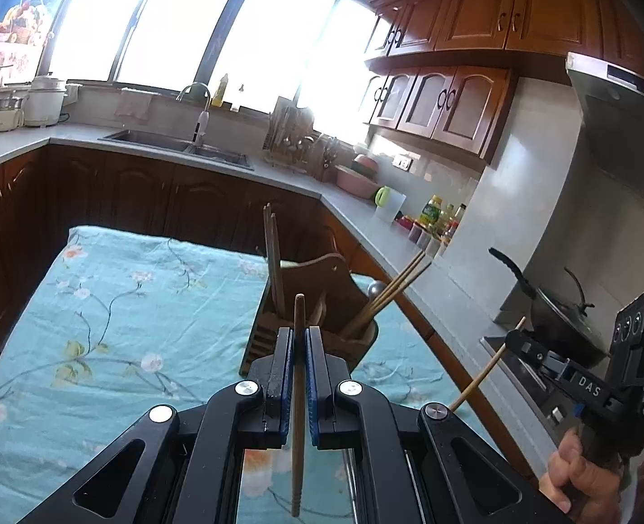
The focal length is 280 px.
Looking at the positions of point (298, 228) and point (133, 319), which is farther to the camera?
point (298, 228)

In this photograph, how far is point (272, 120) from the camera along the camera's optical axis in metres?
1.444

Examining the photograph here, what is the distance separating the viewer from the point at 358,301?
1.222ft

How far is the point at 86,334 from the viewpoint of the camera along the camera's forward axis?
265 mm

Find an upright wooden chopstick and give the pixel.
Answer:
(297, 455)

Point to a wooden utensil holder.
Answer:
(309,292)

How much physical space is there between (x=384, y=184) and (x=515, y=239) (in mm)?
1161

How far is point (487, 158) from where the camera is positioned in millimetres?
857

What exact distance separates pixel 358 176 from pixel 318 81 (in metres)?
0.791

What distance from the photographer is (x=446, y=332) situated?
60.2 centimetres

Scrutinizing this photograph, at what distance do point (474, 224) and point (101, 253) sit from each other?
3.663 feet

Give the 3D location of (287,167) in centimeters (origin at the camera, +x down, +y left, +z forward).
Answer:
(-57.9, 20.7, 162.7)

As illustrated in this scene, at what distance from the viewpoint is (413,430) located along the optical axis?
68 millimetres

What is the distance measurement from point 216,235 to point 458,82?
136.5 centimetres

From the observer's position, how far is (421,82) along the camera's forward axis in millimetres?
1165

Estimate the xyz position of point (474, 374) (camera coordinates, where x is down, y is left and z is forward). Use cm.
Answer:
(23.8, -33.6, 50.5)

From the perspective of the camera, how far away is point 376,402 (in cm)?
7.5

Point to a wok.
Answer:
(567, 325)

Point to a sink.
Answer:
(183, 146)

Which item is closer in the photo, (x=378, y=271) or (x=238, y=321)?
(x=238, y=321)

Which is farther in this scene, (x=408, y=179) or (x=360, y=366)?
(x=408, y=179)
